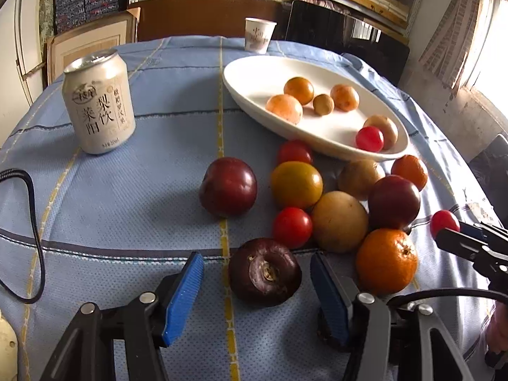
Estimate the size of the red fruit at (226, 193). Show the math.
Real size ~ 3.9 cm
Endpoints: (218, 216), (240, 160)
Size in the image = sqrt((240 - 218)**2 + (216 - 160)**2) = 60 px
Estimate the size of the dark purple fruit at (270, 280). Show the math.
Real size ~ 4.0 cm
Endpoints: (238, 248), (288, 298)
Size in the image = sqrt((288 - 238)**2 + (298 - 248)**2) = 71 px
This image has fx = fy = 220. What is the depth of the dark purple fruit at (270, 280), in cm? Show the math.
Distance = focal length * real size / size in the image = 220 * 4.0 / 71 = 12.4 cm
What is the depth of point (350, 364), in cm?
5.0
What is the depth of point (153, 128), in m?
0.196
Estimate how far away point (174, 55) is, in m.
0.349
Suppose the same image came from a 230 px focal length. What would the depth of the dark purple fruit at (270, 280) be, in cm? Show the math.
Distance = focal length * real size / size in the image = 230 * 4.0 / 71 = 13.0 cm
